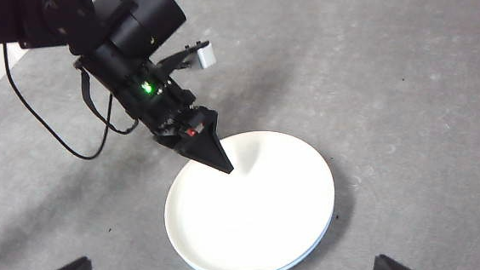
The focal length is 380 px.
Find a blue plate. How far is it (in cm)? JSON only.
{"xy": [312, 244], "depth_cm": 40.9}
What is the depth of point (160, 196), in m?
0.530
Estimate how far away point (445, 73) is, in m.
0.533
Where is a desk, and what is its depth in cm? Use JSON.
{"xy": [397, 76], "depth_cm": 55.4}
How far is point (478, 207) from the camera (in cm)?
41.7
